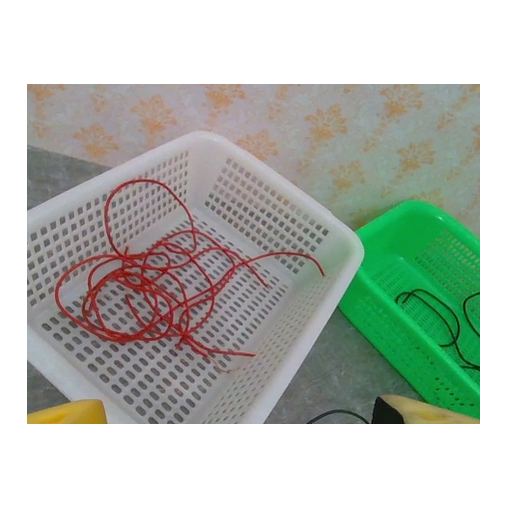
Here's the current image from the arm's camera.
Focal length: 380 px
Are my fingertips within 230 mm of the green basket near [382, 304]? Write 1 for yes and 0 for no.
0
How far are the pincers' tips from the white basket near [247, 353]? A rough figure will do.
344 mm
